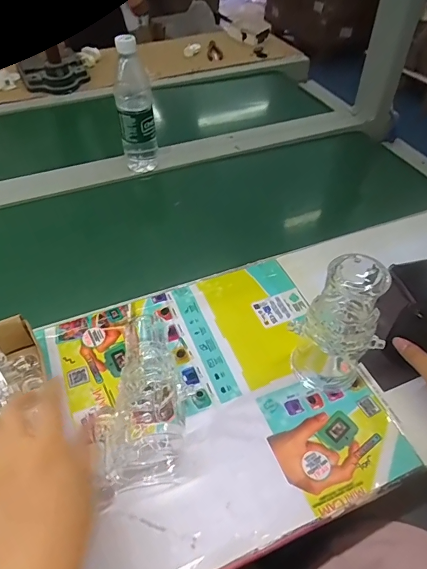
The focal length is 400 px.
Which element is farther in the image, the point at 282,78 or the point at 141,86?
the point at 282,78

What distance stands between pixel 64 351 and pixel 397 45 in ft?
2.81

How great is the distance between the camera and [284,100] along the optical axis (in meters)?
1.34

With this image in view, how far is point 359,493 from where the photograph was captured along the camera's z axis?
400 mm

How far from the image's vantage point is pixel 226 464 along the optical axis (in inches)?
16.39

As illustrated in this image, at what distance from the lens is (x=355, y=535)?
1.666ft

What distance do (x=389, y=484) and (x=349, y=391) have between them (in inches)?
4.06

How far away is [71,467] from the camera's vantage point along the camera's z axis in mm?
279

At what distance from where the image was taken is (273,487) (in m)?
0.40

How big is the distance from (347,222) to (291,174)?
21.5 centimetres

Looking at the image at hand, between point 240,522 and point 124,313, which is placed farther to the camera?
point 124,313

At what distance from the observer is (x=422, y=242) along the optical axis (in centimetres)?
67.4

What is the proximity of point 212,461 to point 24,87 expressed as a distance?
1065mm

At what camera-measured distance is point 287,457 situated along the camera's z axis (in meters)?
0.42

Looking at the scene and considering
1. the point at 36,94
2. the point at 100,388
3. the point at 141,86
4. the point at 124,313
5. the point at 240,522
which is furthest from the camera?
the point at 36,94

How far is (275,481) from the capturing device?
0.41 metres

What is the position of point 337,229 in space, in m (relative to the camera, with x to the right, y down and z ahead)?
(0.363, -0.162, 1.161)

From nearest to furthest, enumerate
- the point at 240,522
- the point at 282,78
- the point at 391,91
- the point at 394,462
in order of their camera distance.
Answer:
the point at 240,522 < the point at 394,462 < the point at 391,91 < the point at 282,78

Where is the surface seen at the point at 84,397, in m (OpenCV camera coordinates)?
(-0.150, 0.131, 0.461)

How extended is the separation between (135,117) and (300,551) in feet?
2.32

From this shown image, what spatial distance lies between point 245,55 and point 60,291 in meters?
0.90

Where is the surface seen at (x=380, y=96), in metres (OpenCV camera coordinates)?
(0.367, -0.412, 0.870)

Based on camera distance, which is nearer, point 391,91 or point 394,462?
point 394,462
